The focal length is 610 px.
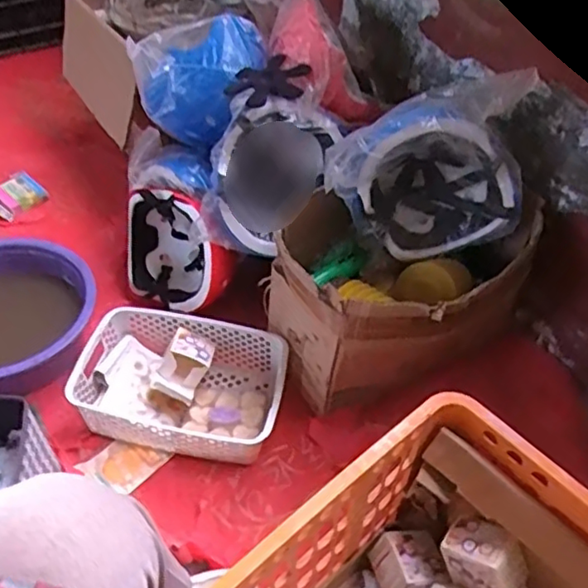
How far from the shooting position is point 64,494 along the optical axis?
1.199ft

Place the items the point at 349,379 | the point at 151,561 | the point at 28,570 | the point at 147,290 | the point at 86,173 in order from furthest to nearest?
the point at 86,173, the point at 147,290, the point at 349,379, the point at 151,561, the point at 28,570

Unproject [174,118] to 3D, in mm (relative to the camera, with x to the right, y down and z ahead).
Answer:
(-189, -277, 960)

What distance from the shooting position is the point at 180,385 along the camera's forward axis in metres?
0.932

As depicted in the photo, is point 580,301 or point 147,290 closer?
point 580,301

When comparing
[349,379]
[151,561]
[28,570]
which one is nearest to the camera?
[28,570]

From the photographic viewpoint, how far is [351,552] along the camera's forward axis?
70.4cm

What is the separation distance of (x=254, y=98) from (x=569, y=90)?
1.379ft

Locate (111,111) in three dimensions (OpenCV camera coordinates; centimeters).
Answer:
(-41.7, -41.7, 138.5)

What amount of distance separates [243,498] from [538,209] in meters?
0.587

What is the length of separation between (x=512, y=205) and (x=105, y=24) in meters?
0.867

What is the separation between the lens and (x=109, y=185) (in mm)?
1280

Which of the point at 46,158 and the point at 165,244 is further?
the point at 46,158

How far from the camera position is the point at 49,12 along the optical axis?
1.665m

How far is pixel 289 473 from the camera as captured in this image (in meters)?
0.884

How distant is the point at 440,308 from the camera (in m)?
0.742

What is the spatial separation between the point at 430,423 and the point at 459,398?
0.039 metres

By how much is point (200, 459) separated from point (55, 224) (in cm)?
63.1

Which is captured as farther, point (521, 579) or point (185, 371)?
point (185, 371)

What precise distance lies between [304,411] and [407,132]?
43.5 cm

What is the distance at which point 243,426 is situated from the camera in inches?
34.80

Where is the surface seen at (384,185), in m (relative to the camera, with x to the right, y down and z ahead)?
(0.130, -0.156, 0.868)

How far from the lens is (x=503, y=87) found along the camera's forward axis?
753 mm
